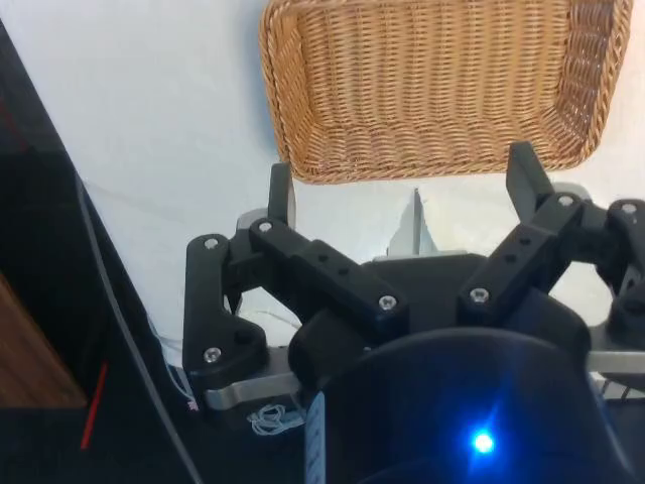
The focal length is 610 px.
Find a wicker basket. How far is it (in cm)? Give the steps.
Location: (390, 88)
Edges: (267, 91), (612, 91)
Span in pixels = 612 - 267 = 345 px
Physical span ~ 29.9 cm
Depth = focal length * physical span / span in pixels = 610 * 29.9 / 345 = 52.9 cm
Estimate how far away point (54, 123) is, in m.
0.640
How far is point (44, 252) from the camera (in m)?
1.530
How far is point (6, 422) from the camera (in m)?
1.460
